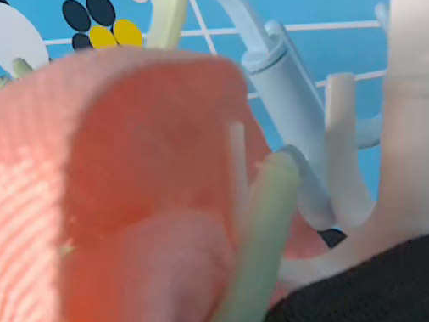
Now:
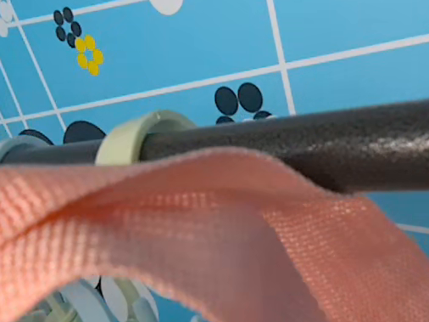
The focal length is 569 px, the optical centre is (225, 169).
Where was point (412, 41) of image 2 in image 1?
out of view
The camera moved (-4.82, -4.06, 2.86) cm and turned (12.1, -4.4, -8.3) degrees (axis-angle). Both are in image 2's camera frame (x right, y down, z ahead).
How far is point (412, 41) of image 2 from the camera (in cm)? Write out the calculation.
Match in image 1: out of view, so can't triangulate
Depth by eye ≈ 38.0 cm
